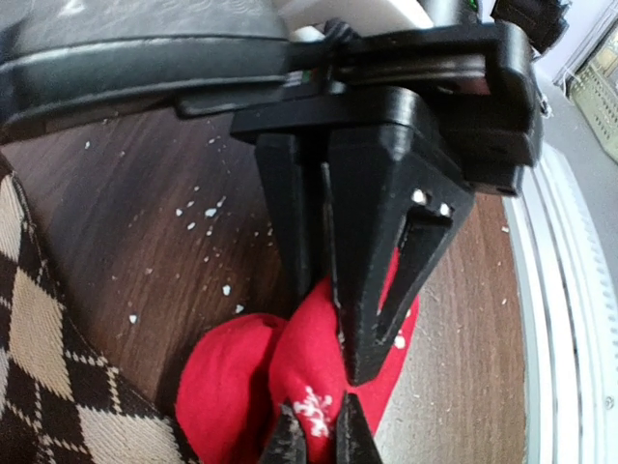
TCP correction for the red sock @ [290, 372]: 0.9 centimeters to the left, 1.7 centimeters up.
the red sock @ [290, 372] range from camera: 8.6 centimeters.
